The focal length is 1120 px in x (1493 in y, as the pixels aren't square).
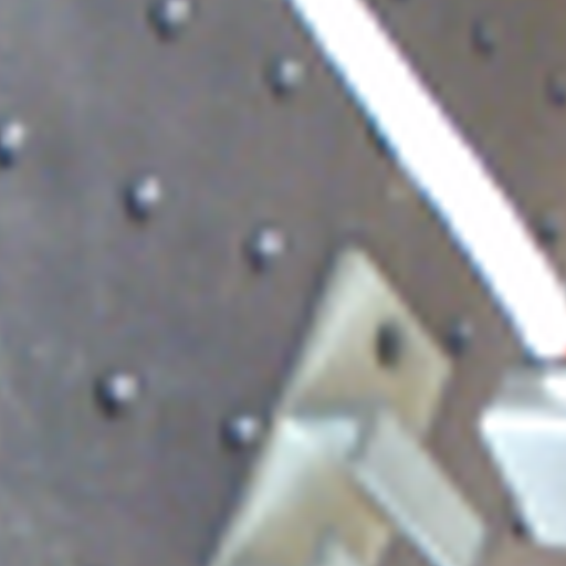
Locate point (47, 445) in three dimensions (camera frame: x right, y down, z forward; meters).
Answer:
(-0.035, 0.018, 0.162)

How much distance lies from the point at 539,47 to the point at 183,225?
0.095 m

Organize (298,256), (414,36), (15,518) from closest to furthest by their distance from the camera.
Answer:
(15,518) → (298,256) → (414,36)

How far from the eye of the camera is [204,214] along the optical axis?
0.181 m

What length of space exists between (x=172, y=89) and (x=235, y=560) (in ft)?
0.190

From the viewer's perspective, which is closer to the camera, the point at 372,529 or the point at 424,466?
the point at 424,466

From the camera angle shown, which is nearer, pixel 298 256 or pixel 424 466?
pixel 424 466

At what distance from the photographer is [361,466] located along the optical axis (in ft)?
0.541

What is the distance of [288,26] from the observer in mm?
194

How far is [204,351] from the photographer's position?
17.9 centimetres

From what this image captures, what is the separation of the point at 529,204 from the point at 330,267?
0.180ft

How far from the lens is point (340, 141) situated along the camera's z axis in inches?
7.83

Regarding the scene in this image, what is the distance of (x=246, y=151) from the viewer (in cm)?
18.7

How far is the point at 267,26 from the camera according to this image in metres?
0.191

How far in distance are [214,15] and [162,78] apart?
0.014 metres

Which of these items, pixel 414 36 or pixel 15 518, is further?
pixel 414 36

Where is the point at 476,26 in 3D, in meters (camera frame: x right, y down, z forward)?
(0.039, -0.039, 0.223)

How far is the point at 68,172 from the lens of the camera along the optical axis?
0.547 feet

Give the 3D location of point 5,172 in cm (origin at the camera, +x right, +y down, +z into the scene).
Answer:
(-4.1, -1.2, 16.1)

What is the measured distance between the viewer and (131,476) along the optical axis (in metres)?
0.170

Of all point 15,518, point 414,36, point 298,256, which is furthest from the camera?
point 414,36

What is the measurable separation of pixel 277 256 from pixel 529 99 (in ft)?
0.235
